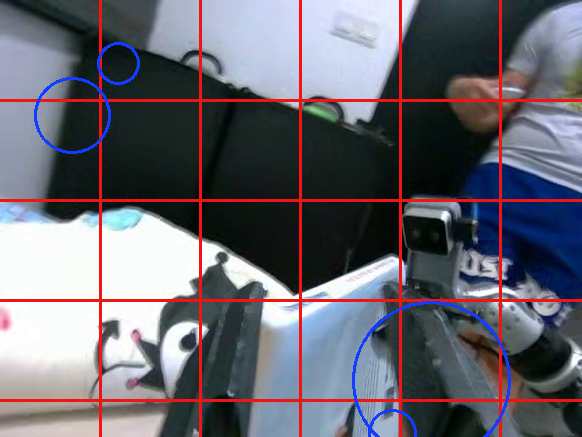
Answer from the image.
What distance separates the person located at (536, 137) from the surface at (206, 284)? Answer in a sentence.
It comes to 87.1 cm.
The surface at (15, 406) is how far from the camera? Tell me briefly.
31.2 cm or so.
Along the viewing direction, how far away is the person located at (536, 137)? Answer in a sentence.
Its depth is about 88.9 cm.
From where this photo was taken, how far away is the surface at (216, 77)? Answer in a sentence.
That's 106.8 cm.
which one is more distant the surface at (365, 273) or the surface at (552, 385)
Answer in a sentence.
The surface at (552, 385) lies farther out.
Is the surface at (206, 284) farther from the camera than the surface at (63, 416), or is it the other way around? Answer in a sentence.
I'd go with the surface at (206, 284).
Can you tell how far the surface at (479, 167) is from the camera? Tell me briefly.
Looks like 93.8 cm.
